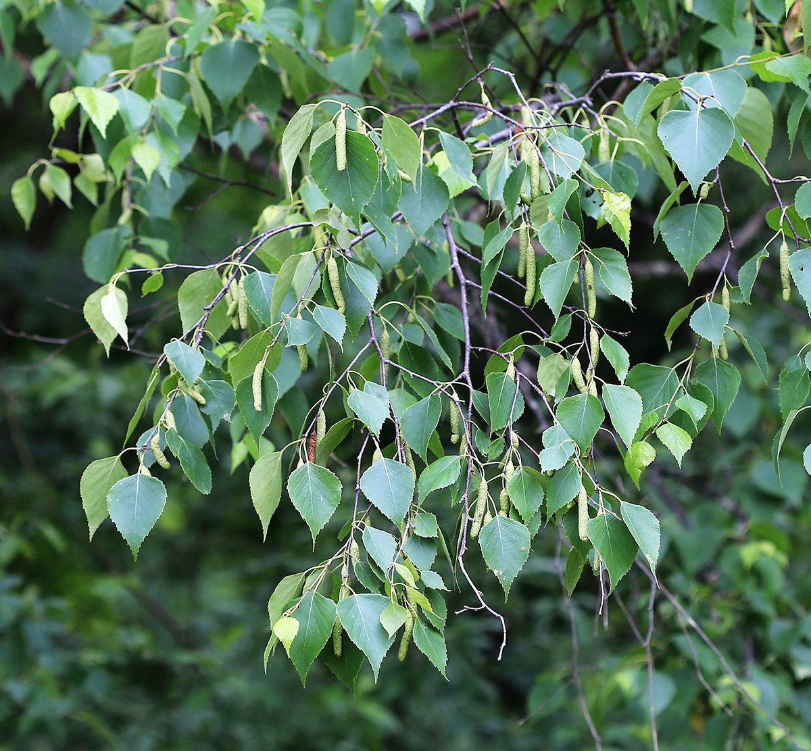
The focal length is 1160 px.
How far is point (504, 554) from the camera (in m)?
0.597
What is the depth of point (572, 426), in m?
0.604
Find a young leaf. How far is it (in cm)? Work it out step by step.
Position in the image: (266, 487)
Edge pixels: (263, 539), (268, 453)
Size in the image = √((268 - 263)² + (539 - 453)²) = 86 px
Physical size ≈ 4.6 cm
Depth = focal length × physical size / size in the image = 1160 × 4.6 / 86 = 62.0 cm
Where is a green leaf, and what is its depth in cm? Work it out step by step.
Position in the image: (350, 178)
Edge pixels: (334, 138), (358, 223)
Size in the image = √((358 - 334)² + (223 - 138)²) = 88 px
Physical size ≈ 4.7 cm
Depth = focal length × physical size / size in the image = 1160 × 4.7 / 88 = 62.0 cm
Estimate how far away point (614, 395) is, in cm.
61.6
